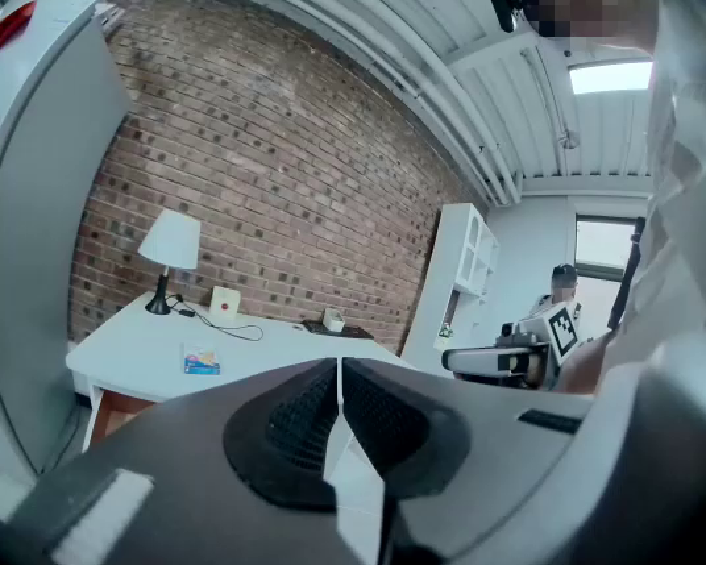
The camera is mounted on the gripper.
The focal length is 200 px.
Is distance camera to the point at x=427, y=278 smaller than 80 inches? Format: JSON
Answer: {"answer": true}
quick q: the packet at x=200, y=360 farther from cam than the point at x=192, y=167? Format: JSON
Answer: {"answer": false}
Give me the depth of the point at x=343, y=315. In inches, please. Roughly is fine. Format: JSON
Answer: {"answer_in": 51}
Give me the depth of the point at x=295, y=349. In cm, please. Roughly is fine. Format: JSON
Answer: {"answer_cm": 77}
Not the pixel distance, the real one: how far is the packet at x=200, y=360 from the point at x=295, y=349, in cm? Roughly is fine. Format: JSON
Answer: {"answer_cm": 39}
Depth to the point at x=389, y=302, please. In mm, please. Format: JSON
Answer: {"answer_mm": 1525}
